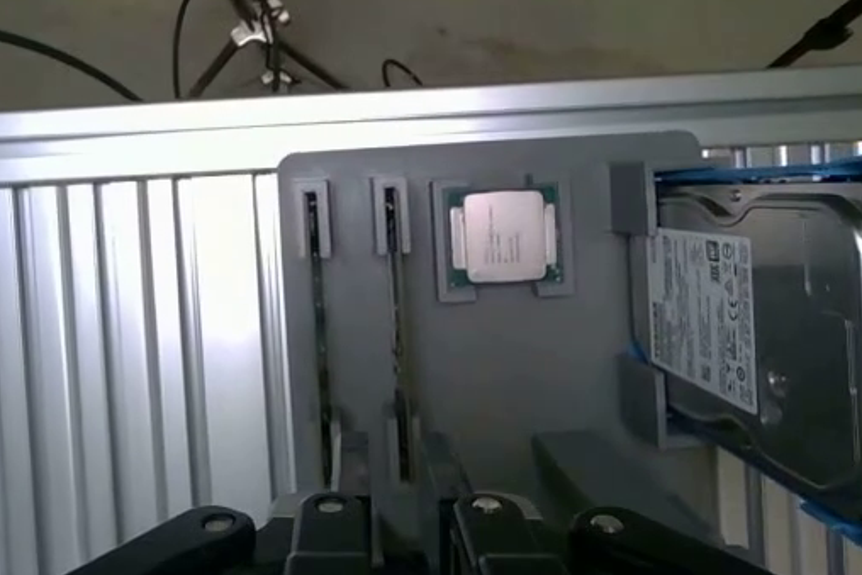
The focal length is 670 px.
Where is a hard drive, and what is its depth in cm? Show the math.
Position in the image: (766, 329)
Edges: (760, 185), (760, 467)
Apparent size = 467 - 185 = 282 px
Physical size ~ 9.8 cm
Depth = focal length * physical size / apparent size = 670 * 9.8 / 282 = 23.3 cm
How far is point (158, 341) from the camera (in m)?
0.33
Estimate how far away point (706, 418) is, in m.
0.26
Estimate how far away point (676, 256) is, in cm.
27.5
